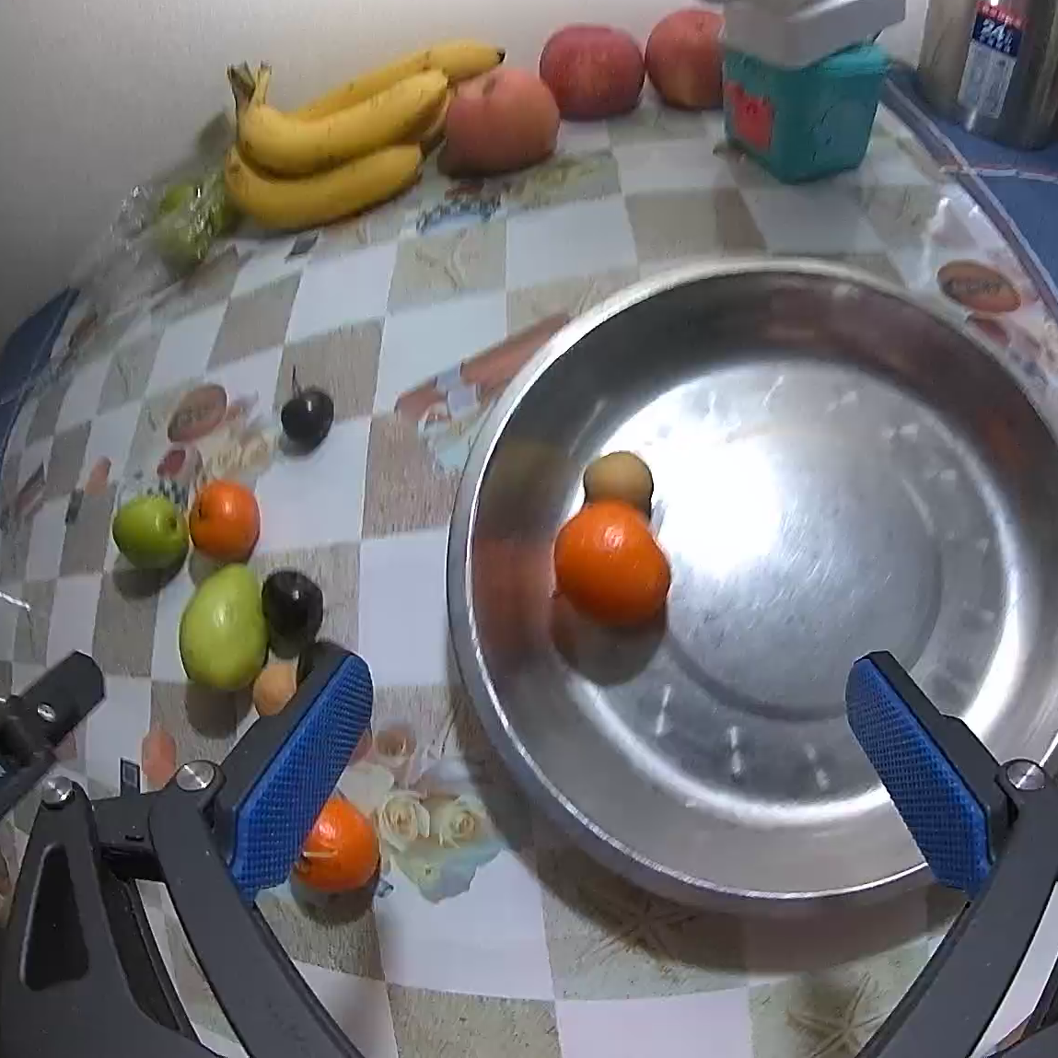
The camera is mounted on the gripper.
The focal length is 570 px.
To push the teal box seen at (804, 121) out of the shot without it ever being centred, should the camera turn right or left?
left
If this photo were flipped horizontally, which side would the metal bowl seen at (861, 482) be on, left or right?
left
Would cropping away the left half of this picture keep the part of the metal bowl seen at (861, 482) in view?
yes
